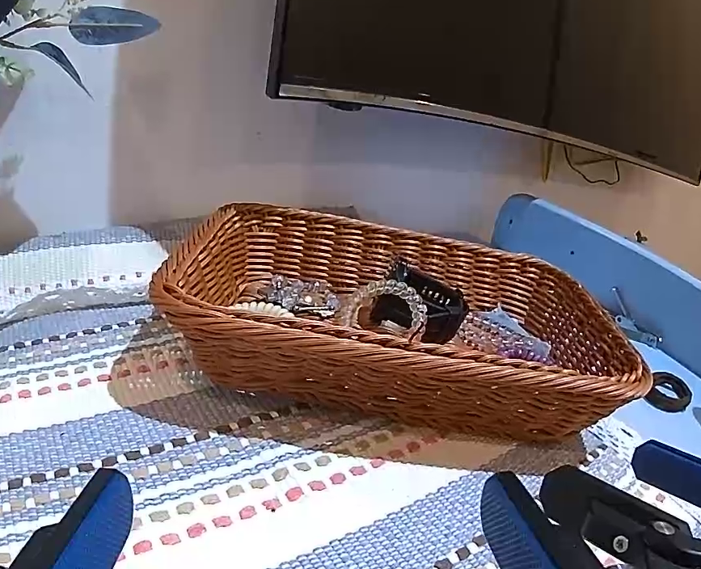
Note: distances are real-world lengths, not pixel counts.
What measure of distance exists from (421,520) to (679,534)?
0.466 ft

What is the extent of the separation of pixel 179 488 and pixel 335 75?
0.919ft

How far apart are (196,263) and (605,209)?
0.820 metres

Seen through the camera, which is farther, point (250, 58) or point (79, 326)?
point (250, 58)

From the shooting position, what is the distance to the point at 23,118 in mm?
305

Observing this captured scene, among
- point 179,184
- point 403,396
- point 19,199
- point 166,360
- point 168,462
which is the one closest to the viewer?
point 168,462

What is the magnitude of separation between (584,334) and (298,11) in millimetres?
292

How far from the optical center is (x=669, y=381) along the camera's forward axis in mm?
367

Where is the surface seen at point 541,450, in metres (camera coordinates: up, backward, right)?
(-0.098, -0.277, 0.119)

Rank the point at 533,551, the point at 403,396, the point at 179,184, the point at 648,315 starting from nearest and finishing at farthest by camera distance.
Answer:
the point at 533,551, the point at 403,396, the point at 179,184, the point at 648,315

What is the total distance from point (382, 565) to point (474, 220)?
1.728 feet

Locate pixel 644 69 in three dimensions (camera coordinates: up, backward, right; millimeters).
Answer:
(306, -555, 409)

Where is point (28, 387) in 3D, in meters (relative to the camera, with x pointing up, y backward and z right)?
(-0.057, -0.244, -0.189)

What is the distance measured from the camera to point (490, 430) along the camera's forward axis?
0.901 ft

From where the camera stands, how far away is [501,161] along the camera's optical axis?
0.626m

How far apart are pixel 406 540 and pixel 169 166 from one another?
34.2cm

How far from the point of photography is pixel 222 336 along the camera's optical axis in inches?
8.94

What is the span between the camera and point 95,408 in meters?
0.243

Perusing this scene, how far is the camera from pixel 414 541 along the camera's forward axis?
0.673 ft

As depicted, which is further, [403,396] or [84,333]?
[84,333]

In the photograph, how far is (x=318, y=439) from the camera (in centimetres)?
25.8

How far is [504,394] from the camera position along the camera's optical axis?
243mm

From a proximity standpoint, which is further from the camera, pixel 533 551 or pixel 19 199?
pixel 19 199
